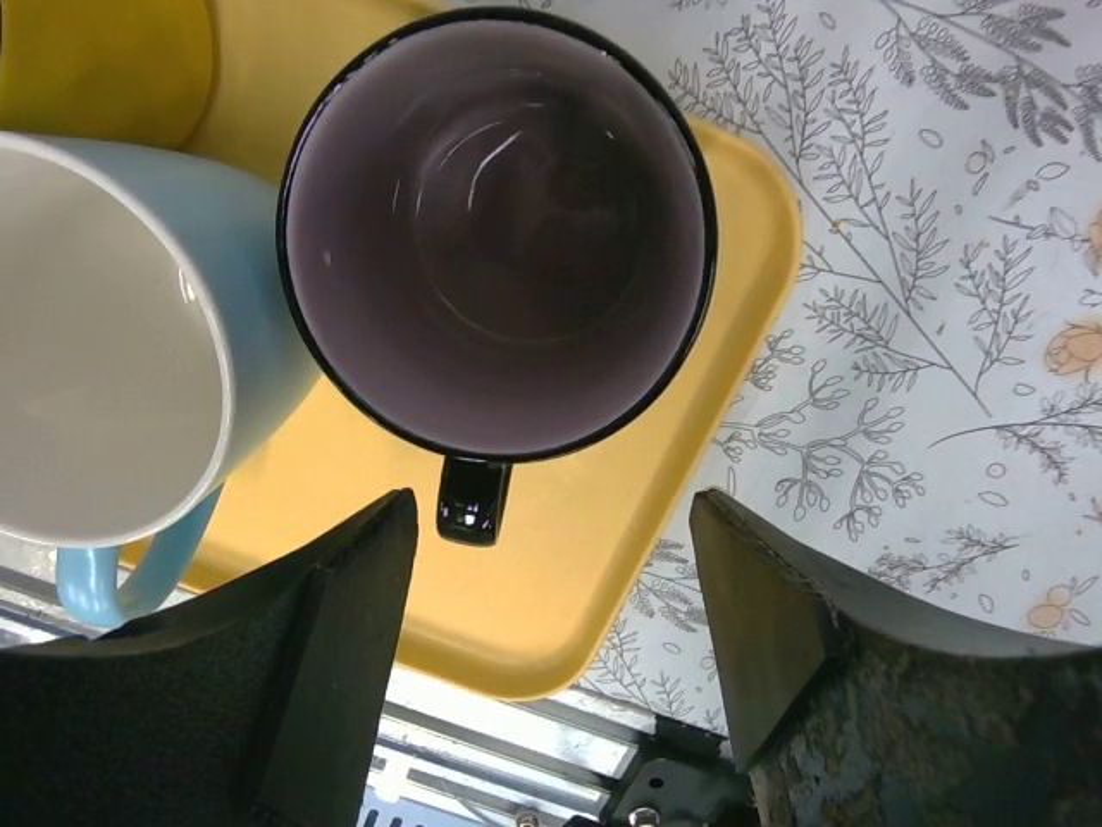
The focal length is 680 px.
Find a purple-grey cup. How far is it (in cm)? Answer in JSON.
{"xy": [500, 233], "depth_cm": 20.0}
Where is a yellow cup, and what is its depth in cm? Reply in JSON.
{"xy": [112, 69], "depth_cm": 15.8}
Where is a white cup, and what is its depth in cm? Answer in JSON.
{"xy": [100, 395], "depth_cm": 16.3}
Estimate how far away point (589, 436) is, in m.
0.145
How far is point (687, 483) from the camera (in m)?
0.231
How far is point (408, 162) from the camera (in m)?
0.168
